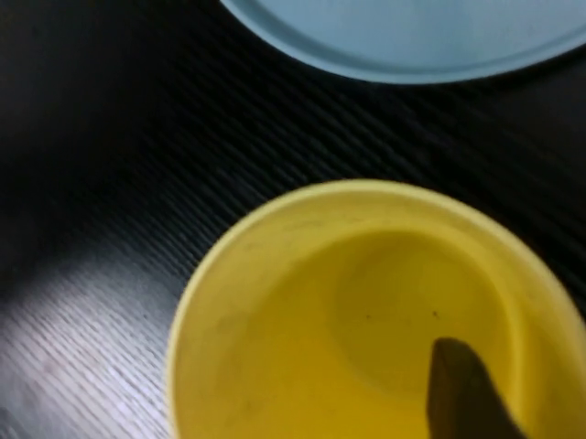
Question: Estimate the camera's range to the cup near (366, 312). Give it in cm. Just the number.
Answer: 17.5

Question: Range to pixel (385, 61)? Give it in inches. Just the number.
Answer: 7.9

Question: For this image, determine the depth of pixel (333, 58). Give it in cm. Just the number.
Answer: 20.5

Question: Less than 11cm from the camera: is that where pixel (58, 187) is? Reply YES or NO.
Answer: NO

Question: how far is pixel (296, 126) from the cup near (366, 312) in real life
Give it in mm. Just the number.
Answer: 80

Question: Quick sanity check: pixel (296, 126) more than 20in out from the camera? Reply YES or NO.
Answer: NO

